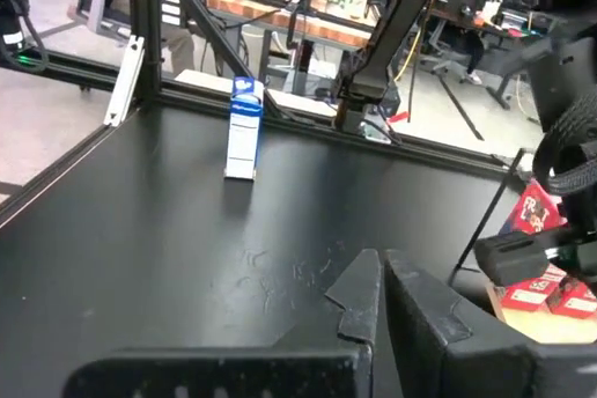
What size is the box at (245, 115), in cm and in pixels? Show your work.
Physical size ≈ 13.6 cm
Opposite edges: (240, 177), (249, 78)
Size in the image = √((249 − 240)² + (177 − 78)²) = 99 px
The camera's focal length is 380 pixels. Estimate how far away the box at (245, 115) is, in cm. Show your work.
Distance from the camera = focal length × physical size ÷ size in the image = 380 × 13.6 ÷ 99 = 52.2 cm
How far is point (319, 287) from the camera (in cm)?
41.8
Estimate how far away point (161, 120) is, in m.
0.614
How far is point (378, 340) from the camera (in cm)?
38.1
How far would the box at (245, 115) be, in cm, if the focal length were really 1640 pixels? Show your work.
Distance from the camera = focal length × physical size ÷ size in the image = 1640 × 13.6 ÷ 99 = 225.3 cm
